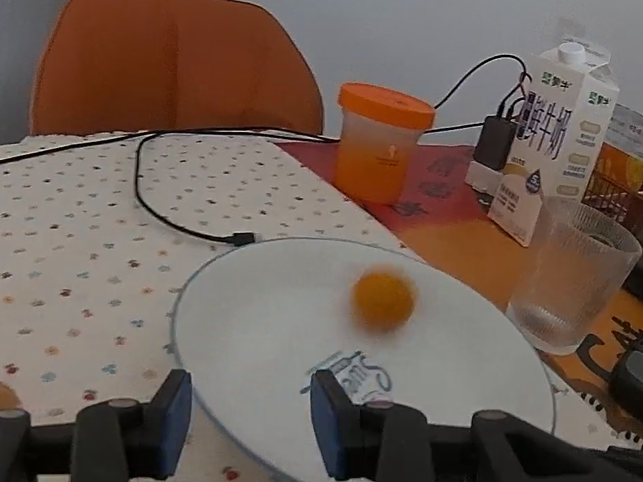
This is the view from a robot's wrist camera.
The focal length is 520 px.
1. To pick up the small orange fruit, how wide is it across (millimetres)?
About 39 millimeters.
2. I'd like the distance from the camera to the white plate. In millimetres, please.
About 293 millimeters.
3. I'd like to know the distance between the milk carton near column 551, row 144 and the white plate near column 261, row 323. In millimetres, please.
About 370 millimeters.
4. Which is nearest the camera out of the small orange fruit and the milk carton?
The small orange fruit.
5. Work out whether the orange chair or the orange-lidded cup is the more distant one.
The orange chair.
